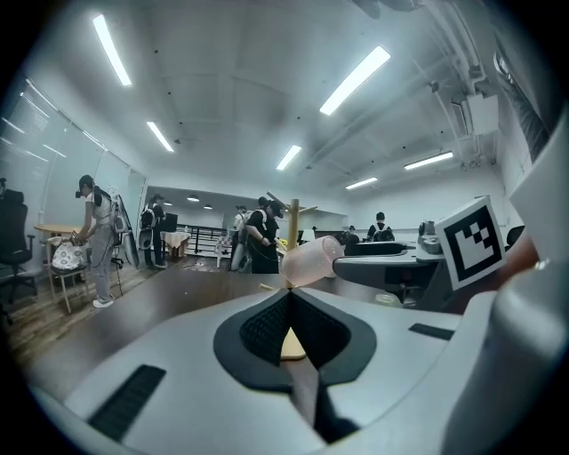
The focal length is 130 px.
Compute the depth of the spot at (337, 206) in camera coordinates. (Unit: metres)
Answer:
5.77
Compute the depth of the spot at (220, 176) in camera coordinates. (Unit: metres)
Answer:
3.99
Compute the depth of the spot at (163, 246) in camera coordinates. (Unit: metres)
Answer:
2.73
Compute the depth of the spot at (356, 118) in camera coordinates. (Unit: metres)
Answer:
2.19
Compute the depth of the spot at (180, 167) in camera coordinates. (Unit: metres)
Answer:
3.45
